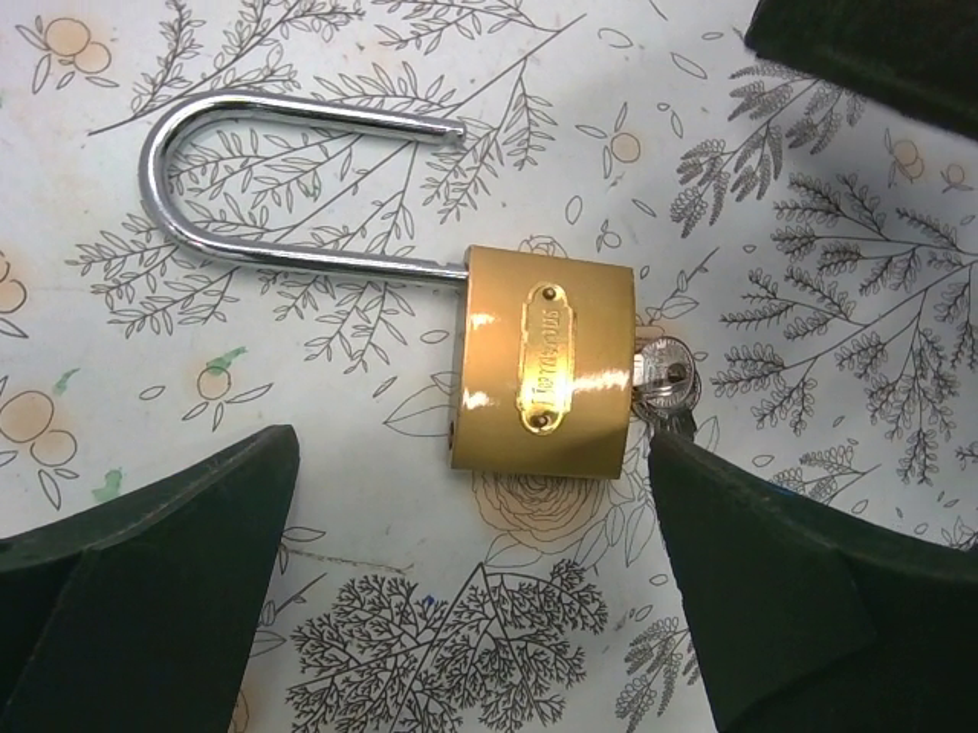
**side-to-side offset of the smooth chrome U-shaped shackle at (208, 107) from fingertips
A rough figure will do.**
7 cm left

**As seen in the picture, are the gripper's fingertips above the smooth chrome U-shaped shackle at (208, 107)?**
no

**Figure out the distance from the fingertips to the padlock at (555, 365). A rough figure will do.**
approx. 3 cm

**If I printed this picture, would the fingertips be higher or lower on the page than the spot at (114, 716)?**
higher

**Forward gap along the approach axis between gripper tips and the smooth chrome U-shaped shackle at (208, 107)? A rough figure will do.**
approx. 7 cm

